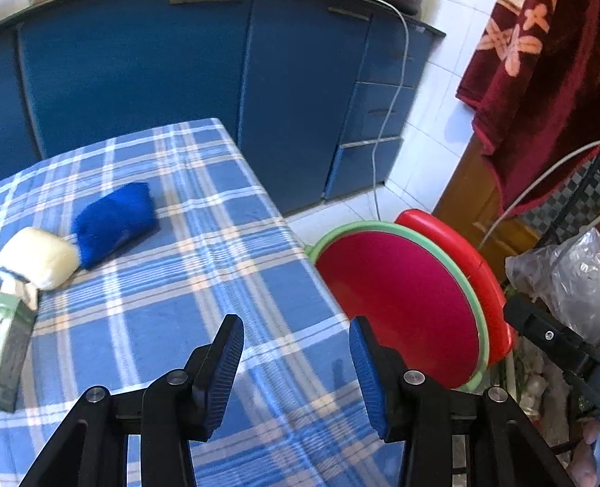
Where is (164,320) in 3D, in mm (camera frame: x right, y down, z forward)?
(-92, 52, 175)

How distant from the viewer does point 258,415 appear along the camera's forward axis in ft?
0.477

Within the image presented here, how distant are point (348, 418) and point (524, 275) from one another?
17.04 inches

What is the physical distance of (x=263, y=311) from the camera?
0.193 m

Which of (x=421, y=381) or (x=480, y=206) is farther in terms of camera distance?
(x=480, y=206)

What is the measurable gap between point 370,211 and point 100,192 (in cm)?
107.6

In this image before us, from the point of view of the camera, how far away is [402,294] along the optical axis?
417 mm

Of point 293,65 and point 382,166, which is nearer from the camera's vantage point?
point 293,65

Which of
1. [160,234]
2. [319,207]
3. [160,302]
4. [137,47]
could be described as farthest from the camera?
[319,207]

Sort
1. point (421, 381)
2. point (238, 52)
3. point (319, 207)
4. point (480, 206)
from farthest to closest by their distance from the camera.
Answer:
point (319, 207)
point (480, 206)
point (238, 52)
point (421, 381)

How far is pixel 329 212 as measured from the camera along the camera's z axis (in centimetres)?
113.2

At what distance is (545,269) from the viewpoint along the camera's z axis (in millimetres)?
330

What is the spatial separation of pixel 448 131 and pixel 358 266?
0.902m

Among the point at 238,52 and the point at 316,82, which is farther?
the point at 316,82

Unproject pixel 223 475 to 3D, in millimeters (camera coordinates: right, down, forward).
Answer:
(-42, 128, 116)

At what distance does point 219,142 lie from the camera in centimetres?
33.0

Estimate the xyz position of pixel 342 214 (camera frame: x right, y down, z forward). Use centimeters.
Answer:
(16.9, -11.4, 113.7)

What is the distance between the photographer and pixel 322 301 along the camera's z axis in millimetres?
206

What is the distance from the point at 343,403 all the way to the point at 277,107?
699 millimetres

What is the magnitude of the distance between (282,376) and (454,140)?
1.129 metres

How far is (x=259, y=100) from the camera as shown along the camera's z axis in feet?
2.088

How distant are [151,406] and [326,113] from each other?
2.859 feet

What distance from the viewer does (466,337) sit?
315 mm
